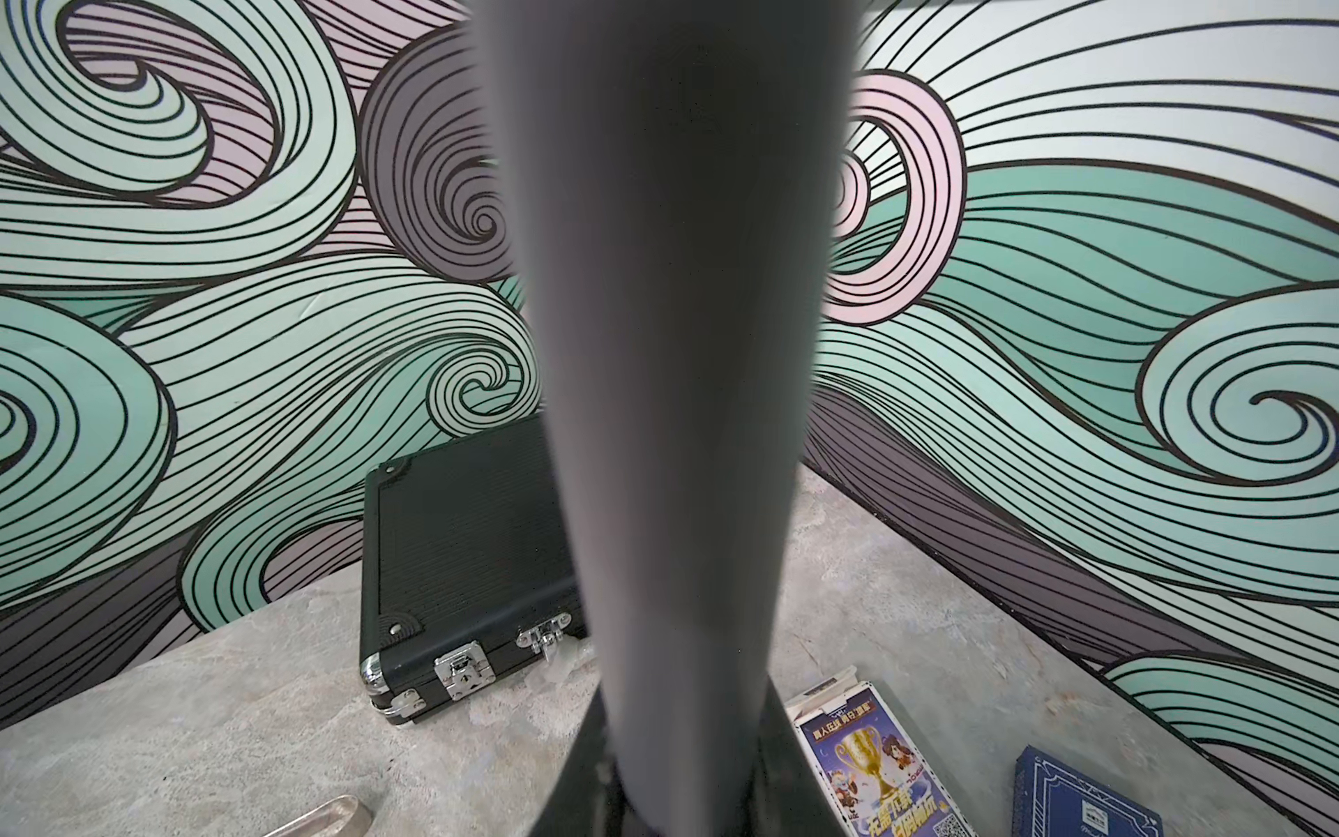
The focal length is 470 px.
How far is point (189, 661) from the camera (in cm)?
35.8
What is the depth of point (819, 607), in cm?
37.4
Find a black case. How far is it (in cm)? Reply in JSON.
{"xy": [467, 559], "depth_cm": 34.4}
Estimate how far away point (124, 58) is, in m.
0.276
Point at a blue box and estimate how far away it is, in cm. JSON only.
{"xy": [1062, 803], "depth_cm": 25.7}
